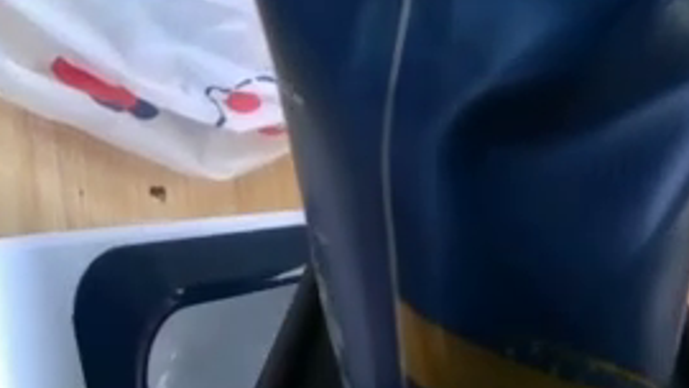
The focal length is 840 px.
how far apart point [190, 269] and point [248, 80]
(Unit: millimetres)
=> about 112 mm
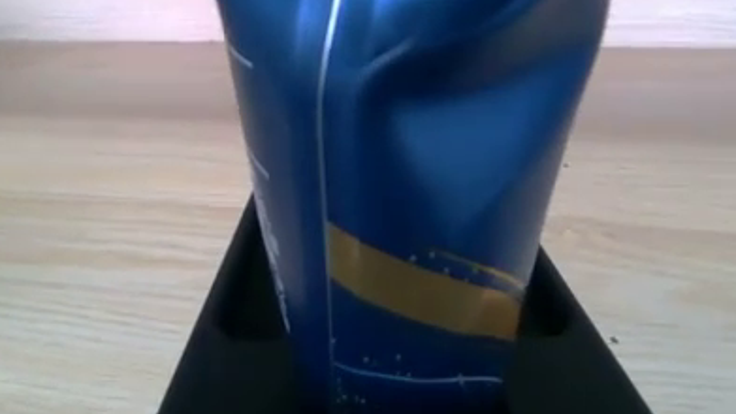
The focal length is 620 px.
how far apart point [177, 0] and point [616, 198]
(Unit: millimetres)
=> about 379 mm
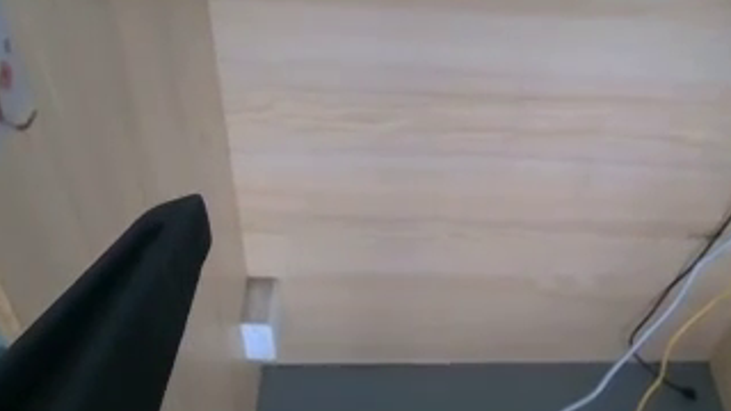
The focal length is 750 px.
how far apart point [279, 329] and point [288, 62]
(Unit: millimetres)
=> about 452 mm
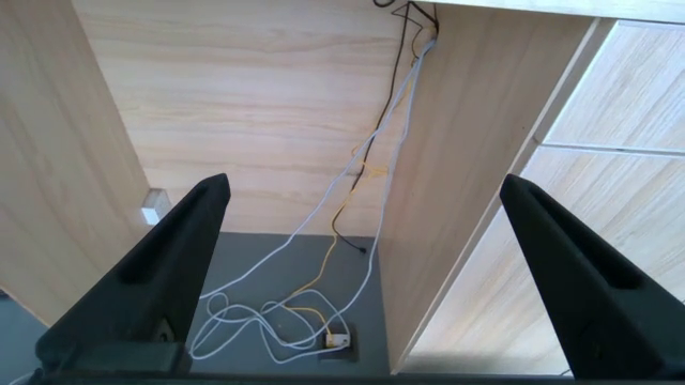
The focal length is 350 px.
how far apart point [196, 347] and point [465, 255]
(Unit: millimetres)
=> about 837 mm
